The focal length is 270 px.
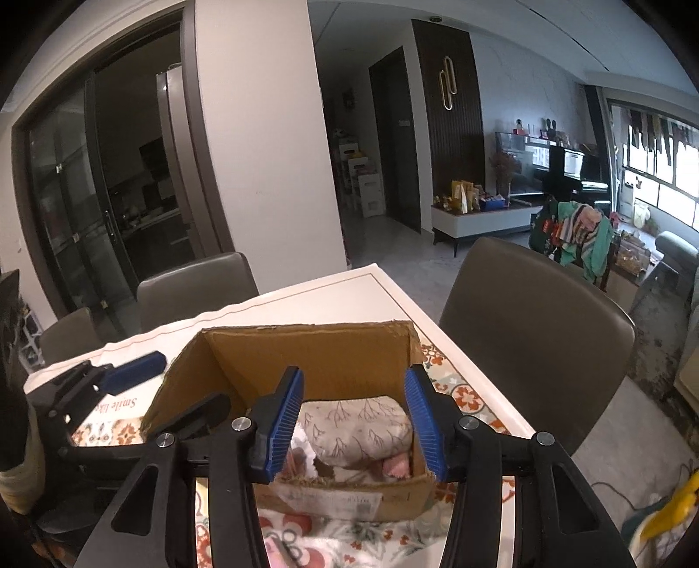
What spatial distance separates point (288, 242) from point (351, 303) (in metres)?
0.958

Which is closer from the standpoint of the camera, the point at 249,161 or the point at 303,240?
the point at 249,161

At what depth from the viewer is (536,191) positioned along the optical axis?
8.219 feet

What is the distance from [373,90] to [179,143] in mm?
2529

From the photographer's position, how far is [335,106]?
3398 millimetres

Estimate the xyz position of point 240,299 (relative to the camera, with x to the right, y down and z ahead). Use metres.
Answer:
(-0.275, -0.003, 0.617)

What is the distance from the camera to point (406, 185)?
9.199 ft

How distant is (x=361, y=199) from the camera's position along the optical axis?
3390 millimetres

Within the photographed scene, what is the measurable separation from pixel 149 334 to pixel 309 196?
40.17 inches

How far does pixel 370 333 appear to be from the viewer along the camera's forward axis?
0.241 m

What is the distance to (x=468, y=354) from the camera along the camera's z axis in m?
0.453

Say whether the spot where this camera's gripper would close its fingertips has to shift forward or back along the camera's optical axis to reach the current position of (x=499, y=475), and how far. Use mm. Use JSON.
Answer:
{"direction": "back", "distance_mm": 79}

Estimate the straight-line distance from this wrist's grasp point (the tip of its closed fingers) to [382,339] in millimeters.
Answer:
116

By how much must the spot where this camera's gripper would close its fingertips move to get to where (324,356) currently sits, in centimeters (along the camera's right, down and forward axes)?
(-2.9, 1.8, 13.3)

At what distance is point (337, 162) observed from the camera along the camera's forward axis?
3.476m

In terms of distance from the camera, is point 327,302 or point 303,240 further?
point 303,240

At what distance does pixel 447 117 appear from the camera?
1.927m

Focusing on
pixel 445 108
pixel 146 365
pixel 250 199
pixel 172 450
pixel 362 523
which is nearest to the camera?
pixel 172 450

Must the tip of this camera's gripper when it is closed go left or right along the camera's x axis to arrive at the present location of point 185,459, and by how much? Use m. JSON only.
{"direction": "left", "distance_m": 0.055}

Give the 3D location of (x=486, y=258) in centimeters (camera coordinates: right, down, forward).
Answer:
(23.5, -7.5, 43.4)

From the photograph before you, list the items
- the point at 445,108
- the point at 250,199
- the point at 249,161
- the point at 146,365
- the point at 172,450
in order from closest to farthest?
1. the point at 172,450
2. the point at 146,365
3. the point at 249,161
4. the point at 250,199
5. the point at 445,108

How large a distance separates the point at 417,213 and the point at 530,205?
125.8 centimetres

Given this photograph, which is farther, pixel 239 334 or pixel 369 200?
pixel 369 200

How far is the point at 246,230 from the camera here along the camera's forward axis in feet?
4.198

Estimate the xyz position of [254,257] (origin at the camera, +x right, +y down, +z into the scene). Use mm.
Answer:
(-528, -233, 1366)

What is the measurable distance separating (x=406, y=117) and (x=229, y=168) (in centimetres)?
206.1

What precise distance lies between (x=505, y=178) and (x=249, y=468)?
2.882m
